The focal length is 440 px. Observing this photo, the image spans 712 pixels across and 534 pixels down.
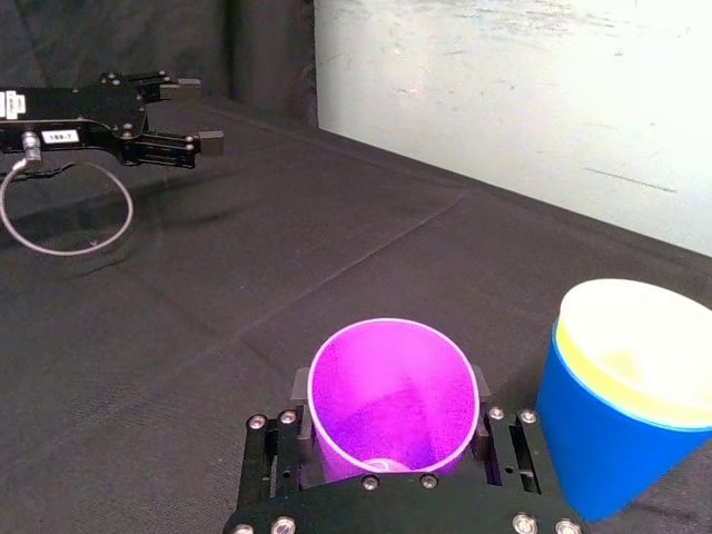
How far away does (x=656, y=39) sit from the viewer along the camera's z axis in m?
0.541

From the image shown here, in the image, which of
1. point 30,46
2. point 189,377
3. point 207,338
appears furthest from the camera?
point 30,46

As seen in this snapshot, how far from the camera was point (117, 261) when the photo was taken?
35.4cm

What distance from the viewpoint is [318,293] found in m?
0.324

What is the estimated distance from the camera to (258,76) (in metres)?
0.836

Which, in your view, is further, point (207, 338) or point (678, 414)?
point (207, 338)

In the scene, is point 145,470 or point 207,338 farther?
point 207,338

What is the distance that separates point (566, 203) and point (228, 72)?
0.650 m

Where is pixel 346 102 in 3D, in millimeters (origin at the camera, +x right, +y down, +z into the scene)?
(-30, -378, 965)

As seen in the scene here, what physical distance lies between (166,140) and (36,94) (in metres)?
0.095

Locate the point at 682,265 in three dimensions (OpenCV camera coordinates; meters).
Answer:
(0.267, -0.007, 0.359)

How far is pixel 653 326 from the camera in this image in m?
0.164

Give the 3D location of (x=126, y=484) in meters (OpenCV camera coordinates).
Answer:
(-0.109, 0.098, 0.203)

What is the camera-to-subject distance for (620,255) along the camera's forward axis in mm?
371

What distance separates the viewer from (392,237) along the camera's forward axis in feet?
1.289

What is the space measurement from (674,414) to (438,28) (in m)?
0.765

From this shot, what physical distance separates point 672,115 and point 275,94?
0.658 meters

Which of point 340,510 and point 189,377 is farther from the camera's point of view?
point 189,377

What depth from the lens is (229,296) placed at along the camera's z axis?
0.319 m

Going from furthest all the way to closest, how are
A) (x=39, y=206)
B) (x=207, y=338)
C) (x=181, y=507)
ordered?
1. (x=39, y=206)
2. (x=207, y=338)
3. (x=181, y=507)

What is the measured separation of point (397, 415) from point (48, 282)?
0.960ft

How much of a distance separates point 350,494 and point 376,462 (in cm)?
9.9

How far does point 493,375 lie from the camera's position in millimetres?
261
